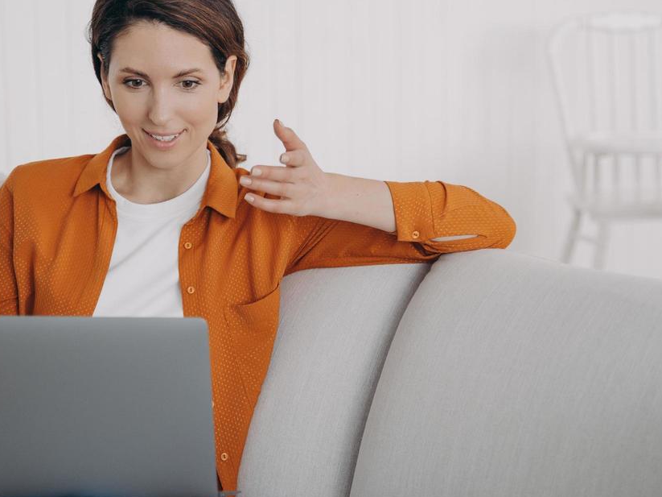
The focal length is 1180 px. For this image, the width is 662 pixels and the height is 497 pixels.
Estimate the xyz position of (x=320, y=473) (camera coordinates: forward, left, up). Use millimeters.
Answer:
(1472, 13, -278)

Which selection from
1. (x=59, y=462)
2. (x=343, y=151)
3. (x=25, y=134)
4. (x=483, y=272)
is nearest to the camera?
(x=59, y=462)

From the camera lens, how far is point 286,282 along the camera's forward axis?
5.34 feet

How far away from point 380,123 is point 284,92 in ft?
1.24

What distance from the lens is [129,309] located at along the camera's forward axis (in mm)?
1514

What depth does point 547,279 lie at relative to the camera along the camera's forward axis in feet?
4.66

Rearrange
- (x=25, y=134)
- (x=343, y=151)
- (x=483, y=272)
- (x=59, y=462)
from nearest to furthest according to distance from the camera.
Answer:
(x=59, y=462)
(x=483, y=272)
(x=25, y=134)
(x=343, y=151)

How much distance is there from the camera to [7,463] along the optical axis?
1248mm

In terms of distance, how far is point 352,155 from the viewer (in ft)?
11.9

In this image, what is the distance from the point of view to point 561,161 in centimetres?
423

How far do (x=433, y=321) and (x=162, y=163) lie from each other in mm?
406

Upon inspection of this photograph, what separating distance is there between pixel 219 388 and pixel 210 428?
0.30 metres

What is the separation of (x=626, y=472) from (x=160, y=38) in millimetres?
768

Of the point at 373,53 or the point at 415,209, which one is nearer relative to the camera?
the point at 415,209

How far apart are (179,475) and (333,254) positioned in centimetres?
47

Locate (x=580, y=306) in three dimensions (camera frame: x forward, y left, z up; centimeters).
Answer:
(135, -28, -7)

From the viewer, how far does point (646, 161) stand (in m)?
4.43

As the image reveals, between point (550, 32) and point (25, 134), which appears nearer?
point (25, 134)

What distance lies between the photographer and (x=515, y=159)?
408cm

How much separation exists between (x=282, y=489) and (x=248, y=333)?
0.20 m

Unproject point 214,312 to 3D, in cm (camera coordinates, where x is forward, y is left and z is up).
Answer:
(151, 15, -8)

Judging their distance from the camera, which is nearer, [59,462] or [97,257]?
[59,462]

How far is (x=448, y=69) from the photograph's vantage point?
3822 millimetres
